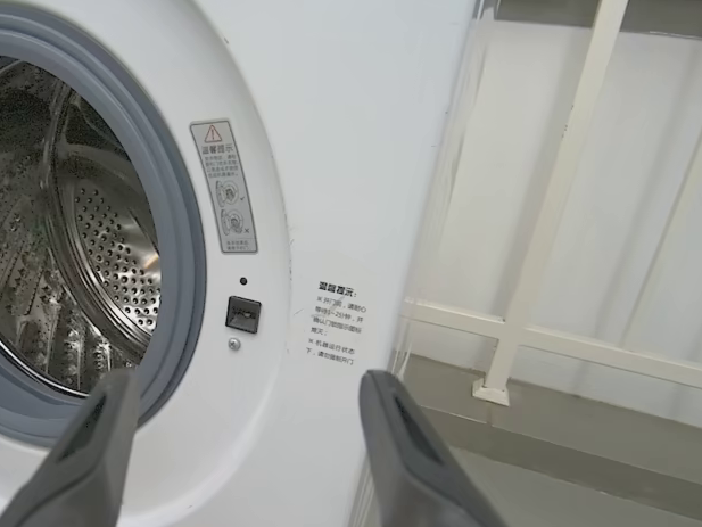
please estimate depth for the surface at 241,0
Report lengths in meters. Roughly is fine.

Approximately 0.32 m.

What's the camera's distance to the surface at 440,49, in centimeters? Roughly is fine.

Approximately 31 cm.

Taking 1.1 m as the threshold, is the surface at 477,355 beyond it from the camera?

Yes.

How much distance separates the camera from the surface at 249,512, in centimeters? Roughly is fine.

Approximately 38 cm.

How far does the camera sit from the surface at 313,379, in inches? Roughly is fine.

Approximately 14 in.

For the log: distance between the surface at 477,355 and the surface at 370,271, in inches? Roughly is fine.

Approximately 45 in.

